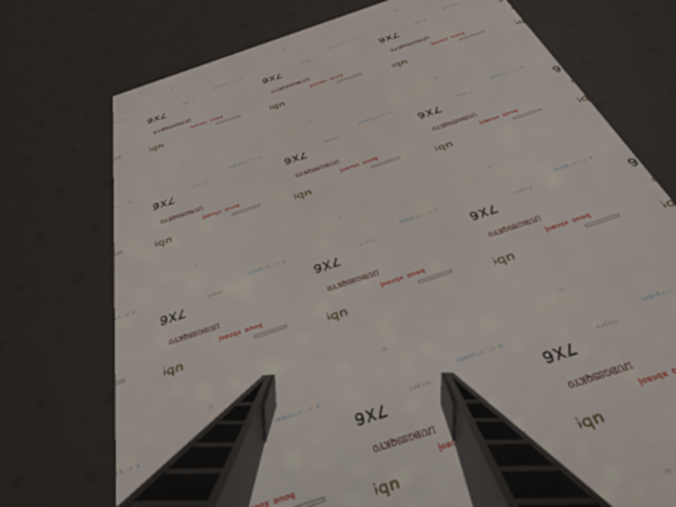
Compare the depth of the spot at pixel x=448, y=284 and the spot at pixel x=139, y=249; which is closer to the camera?
the spot at pixel x=448, y=284

Compare the depth of the spot at pixel x=87, y=475 and the spot at pixel x=29, y=148; which is closer to the camera?
the spot at pixel x=87, y=475

Compare the depth of the spot at pixel x=374, y=1 and the spot at pixel x=504, y=143; which is closer to the camera?
the spot at pixel x=504, y=143

Does the spot at pixel x=257, y=6 fall at a range of less than 60 cm from the camera?
yes

I'd like to know the distance between the spot at pixel x=448, y=284 and the spot at pixel x=87, y=475.
~13.9 cm

